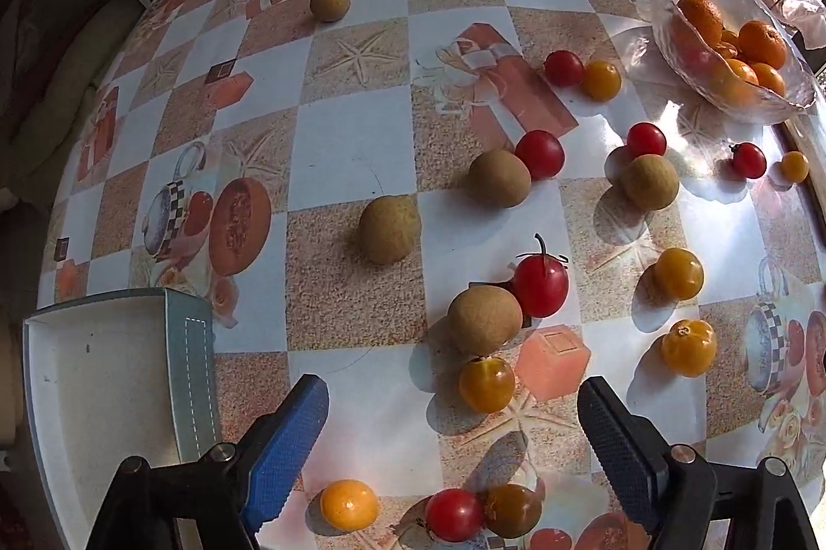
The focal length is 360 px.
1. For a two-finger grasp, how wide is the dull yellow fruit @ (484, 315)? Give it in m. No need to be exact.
It's about 0.03 m across.
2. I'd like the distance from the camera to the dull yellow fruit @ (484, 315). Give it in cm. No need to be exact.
Estimated at 12 cm.
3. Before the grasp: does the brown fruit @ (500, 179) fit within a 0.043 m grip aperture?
Yes.
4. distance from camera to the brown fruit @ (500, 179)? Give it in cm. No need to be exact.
14 cm or so.
